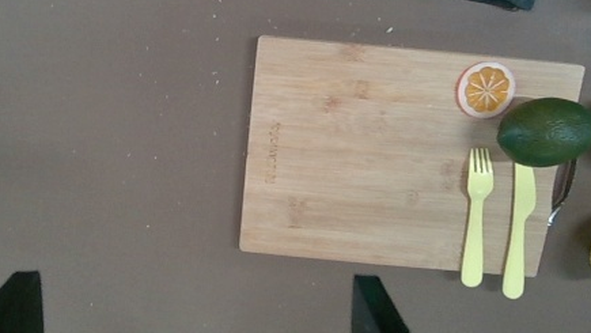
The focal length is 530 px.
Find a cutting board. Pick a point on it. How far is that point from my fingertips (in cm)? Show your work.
Where the fingertips would meet: pixel (202, 287), depth ≈ 16.4 cm
Cutting board: pixel (397, 162), depth ≈ 54.7 cm
Forward = object depth - fingertip depth = 54.7 - 16.4 = 38.3 cm
Right of the fingertips ≈ 17.8 cm
Down from the fingertips ≈ 0.9 cm
Total distance = √(forward² + right² + down²) = √(38.3² + 17.8² + 0.9²) = 42.2 cm
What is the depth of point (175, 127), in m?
0.564
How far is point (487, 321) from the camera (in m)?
0.596
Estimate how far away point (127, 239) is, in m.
0.596
